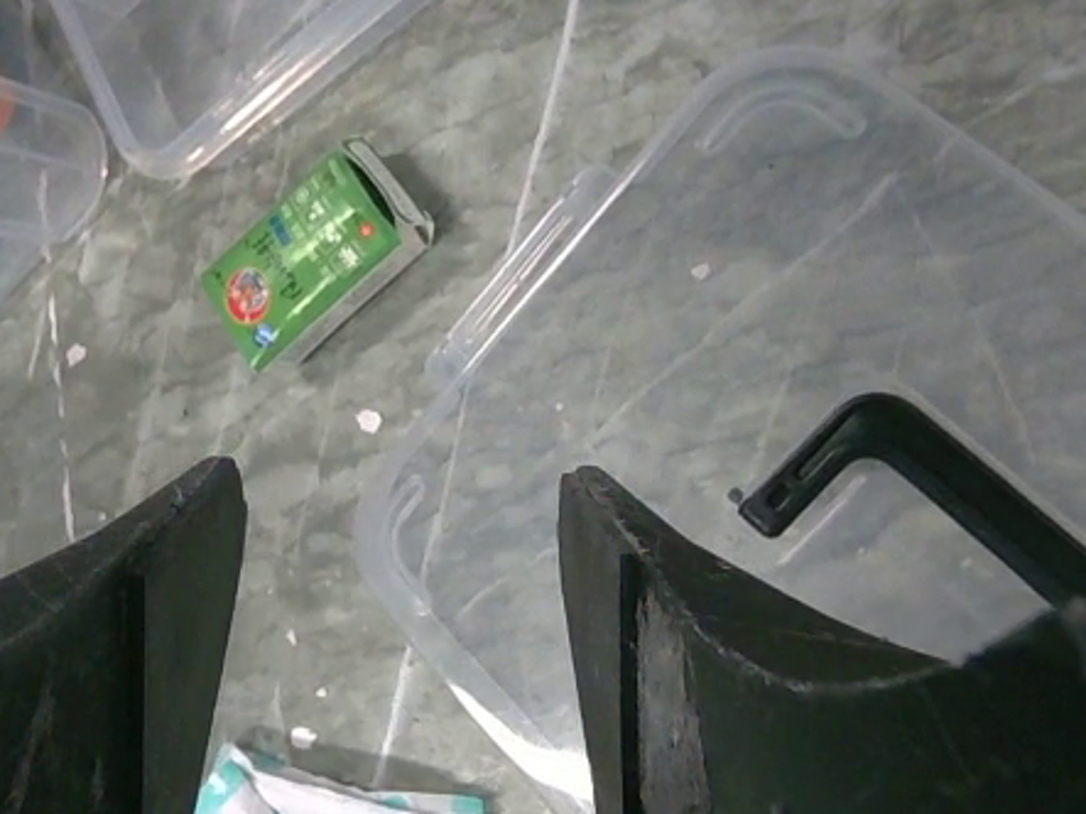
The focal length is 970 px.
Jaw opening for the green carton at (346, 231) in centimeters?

3.4

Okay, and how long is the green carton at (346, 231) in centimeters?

6.1

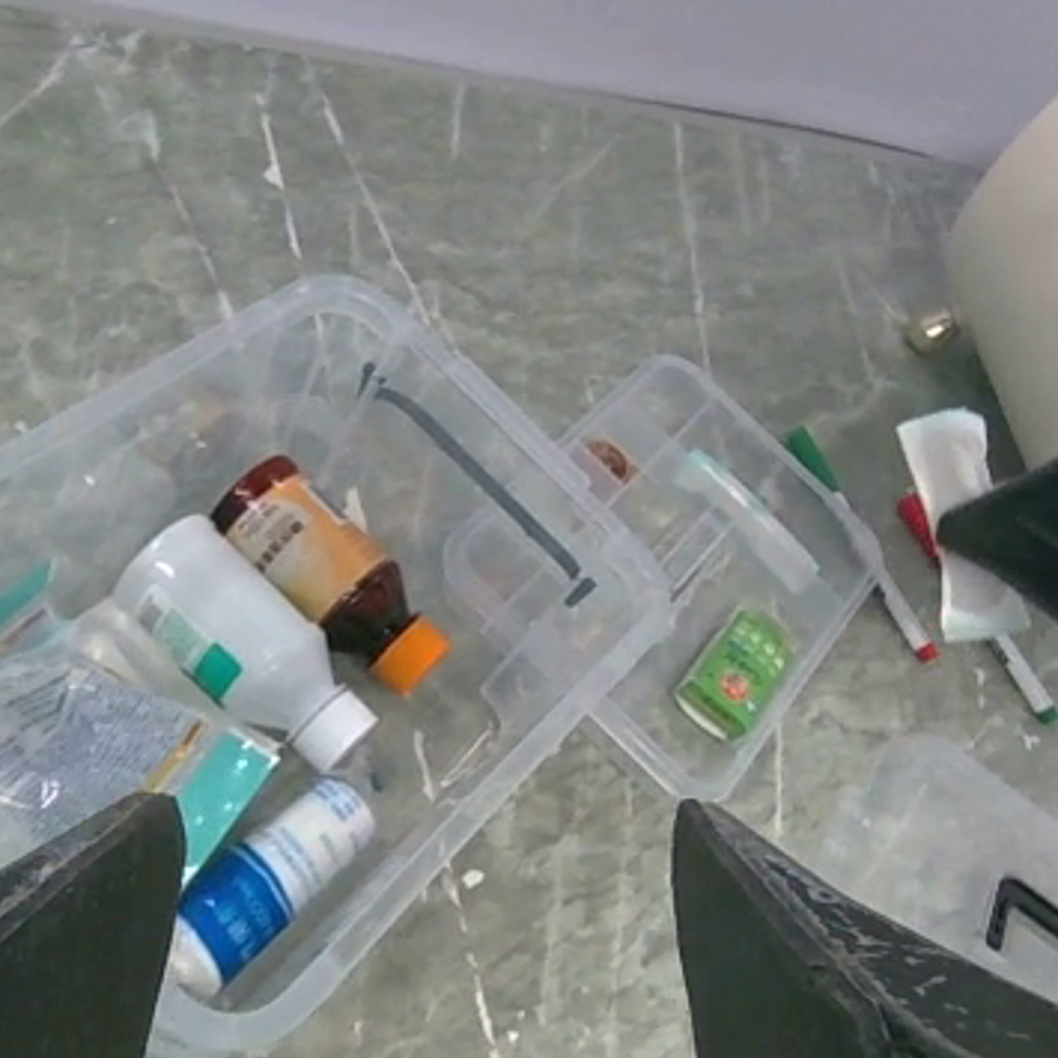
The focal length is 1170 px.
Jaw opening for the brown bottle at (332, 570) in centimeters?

3.9

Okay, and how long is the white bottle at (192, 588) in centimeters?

10.1

